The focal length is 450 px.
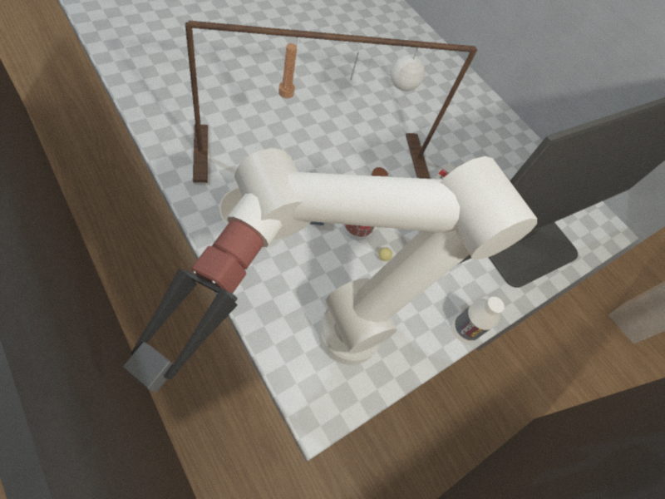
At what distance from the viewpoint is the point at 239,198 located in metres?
0.940

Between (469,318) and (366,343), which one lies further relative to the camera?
(469,318)

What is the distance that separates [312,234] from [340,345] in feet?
0.839

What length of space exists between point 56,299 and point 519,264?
2.848 feet

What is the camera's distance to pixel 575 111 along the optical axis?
112.2 cm

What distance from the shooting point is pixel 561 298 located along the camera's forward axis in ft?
6.777

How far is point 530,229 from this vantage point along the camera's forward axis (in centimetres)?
56.3

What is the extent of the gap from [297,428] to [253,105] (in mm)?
748

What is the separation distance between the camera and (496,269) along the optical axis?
984mm

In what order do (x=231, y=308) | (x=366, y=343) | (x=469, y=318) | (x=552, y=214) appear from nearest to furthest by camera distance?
(x=231, y=308), (x=366, y=343), (x=469, y=318), (x=552, y=214)

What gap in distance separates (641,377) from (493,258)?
1459mm

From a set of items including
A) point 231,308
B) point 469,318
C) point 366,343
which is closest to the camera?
point 231,308

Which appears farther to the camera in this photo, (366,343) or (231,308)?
(366,343)

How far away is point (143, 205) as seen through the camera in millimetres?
1909

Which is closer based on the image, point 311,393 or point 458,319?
point 311,393

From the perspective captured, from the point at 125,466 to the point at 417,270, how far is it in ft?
1.413

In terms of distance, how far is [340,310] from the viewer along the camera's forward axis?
2.429ft

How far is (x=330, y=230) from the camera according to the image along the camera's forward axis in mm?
957

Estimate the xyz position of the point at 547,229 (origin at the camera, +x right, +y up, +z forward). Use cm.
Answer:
(50.3, 4.6, 105.8)

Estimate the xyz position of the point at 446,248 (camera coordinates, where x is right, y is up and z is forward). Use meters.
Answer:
(0.148, 0.002, 0.587)

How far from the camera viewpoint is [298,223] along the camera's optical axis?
2.141 ft

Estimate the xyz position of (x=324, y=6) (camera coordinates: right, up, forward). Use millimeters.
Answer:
(-24, 731, 1357)

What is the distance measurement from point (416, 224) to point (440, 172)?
46.4cm
